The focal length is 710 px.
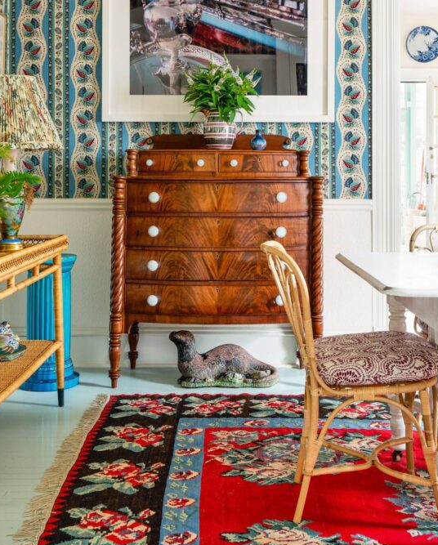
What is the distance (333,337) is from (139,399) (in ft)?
4.69

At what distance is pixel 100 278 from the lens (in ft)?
14.7

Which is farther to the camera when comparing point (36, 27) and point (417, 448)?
point (36, 27)

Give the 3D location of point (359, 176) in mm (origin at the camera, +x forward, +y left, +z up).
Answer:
(4367, -878, 600)

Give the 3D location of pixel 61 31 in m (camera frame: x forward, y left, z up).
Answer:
(4.32, 0.97, 1.48)

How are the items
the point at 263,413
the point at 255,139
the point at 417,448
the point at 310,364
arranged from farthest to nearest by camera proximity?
the point at 255,139 > the point at 263,413 > the point at 417,448 > the point at 310,364

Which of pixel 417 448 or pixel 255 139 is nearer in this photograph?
pixel 417 448

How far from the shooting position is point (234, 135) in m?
4.08

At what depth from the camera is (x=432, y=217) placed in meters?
8.51

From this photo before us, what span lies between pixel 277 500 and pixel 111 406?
1318 mm

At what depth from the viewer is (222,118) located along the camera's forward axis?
13.3 ft

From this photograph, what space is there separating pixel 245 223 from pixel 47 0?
6.20 ft

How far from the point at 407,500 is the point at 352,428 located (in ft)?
2.31

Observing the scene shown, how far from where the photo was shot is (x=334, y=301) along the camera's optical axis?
14.6ft

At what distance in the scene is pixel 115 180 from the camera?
384 cm

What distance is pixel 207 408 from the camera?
3510mm

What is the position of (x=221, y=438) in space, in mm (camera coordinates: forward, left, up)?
(3077, -10, -708)

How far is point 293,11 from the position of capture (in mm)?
4273

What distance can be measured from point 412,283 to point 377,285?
103 mm

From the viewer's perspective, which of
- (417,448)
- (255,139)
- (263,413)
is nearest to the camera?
(417,448)

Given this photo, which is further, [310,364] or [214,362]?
[214,362]

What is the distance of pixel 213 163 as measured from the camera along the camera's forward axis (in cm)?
392

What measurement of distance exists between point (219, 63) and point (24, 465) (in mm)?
2617
